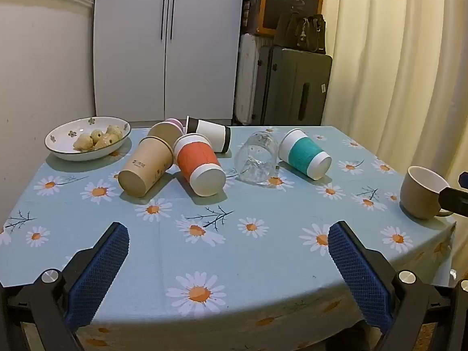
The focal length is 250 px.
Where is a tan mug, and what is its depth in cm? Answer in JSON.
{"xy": [424, 192], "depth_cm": 32.5}
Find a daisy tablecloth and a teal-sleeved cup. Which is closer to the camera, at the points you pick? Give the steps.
Daisy tablecloth: at (229, 240), depth ≈ 30.9 cm
Teal-sleeved cup: at (304, 153), depth ≈ 45.4 cm
Comparison: 30.9 < 45.4
Closer to the camera: daisy tablecloth
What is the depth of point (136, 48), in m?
1.477
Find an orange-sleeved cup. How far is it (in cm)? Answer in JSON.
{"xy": [199, 164], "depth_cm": 37.0}
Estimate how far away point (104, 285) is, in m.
0.076
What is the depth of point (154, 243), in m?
0.290
